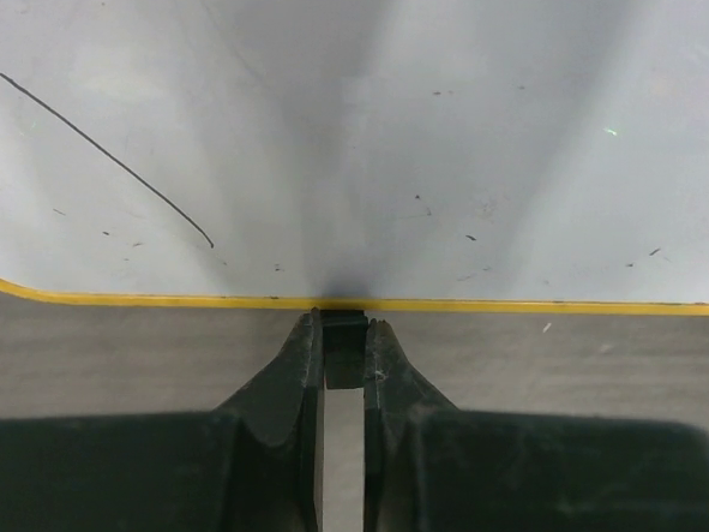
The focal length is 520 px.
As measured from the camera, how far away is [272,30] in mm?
88

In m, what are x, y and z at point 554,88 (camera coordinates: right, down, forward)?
(0.036, -0.032, 0.095)

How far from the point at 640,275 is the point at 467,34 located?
3.49 inches

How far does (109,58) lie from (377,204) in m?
0.061

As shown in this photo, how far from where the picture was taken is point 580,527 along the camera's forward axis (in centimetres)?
2.9

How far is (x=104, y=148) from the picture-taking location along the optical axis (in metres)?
0.111

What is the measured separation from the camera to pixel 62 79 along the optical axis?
0.097 meters

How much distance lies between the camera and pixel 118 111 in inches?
4.04

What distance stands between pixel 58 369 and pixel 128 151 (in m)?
0.106

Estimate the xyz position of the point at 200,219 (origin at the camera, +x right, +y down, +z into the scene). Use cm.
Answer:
(-3.8, -1.2, 12.8)

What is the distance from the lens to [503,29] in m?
0.086

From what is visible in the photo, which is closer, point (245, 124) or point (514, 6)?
point (514, 6)

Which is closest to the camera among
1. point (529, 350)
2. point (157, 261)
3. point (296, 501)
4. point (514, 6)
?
point (296, 501)

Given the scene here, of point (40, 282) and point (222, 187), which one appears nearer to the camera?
point (222, 187)

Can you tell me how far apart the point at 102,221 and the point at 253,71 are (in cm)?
6.3

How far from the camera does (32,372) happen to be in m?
0.179

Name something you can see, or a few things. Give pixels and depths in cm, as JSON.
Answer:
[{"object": "whiteboard", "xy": [346, 139], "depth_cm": 10.6}]

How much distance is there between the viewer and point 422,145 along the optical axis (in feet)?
0.350
